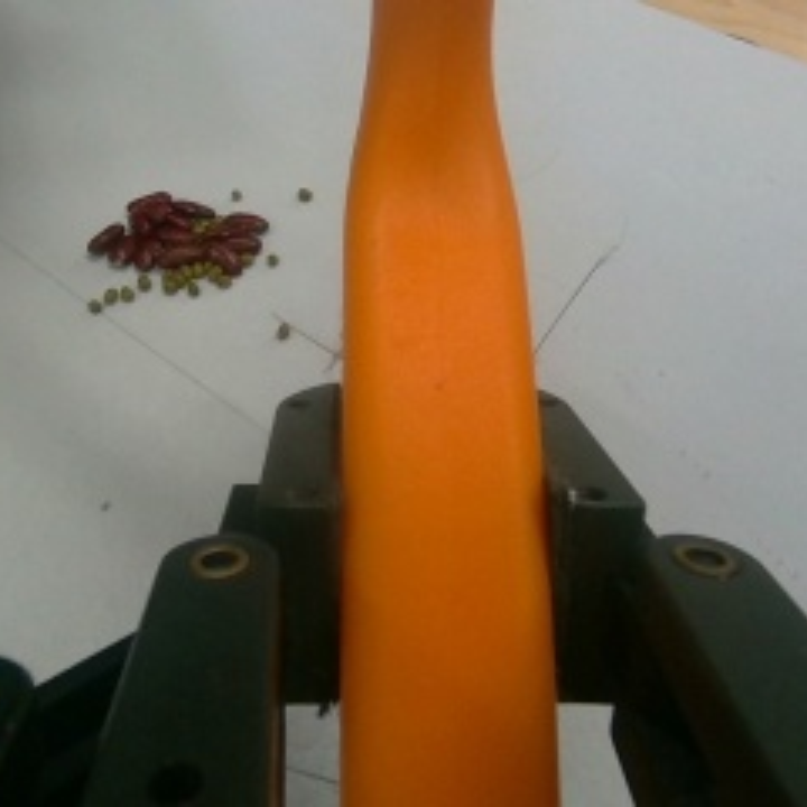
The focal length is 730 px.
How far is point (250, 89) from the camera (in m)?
0.315
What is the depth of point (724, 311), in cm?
25.0
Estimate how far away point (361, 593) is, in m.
0.080
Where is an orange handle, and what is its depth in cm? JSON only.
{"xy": [448, 664], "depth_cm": 7.5}
